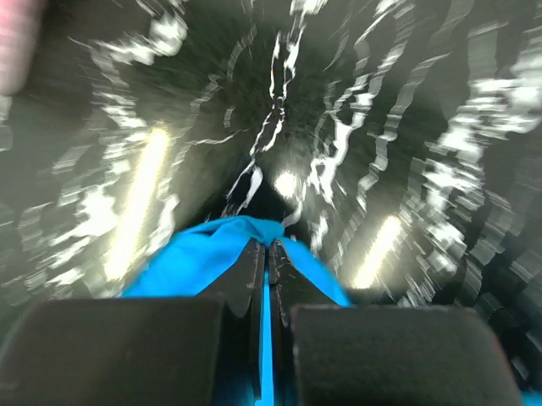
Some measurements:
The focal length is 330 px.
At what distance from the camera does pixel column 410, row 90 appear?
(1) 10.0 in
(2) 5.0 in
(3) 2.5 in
(1) 10.0 in
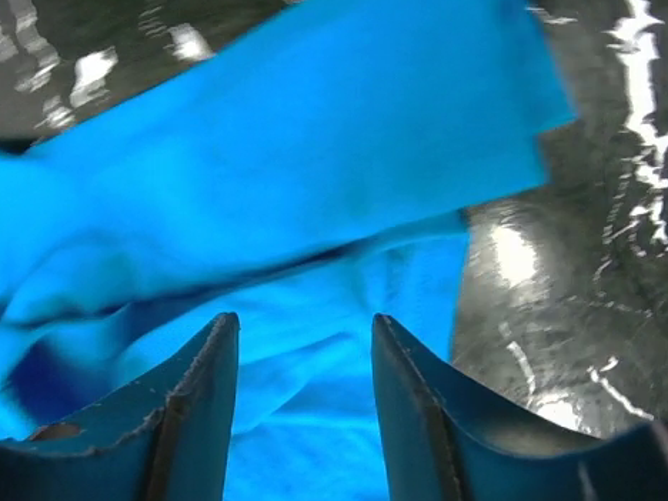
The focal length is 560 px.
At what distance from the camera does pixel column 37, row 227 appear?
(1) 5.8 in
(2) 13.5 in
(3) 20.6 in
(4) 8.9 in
(4) 8.9 in
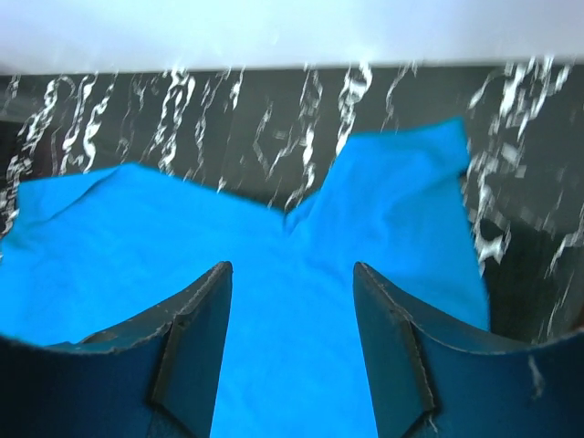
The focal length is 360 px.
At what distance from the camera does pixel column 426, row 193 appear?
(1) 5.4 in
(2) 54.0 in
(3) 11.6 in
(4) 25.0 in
(3) 11.6 in
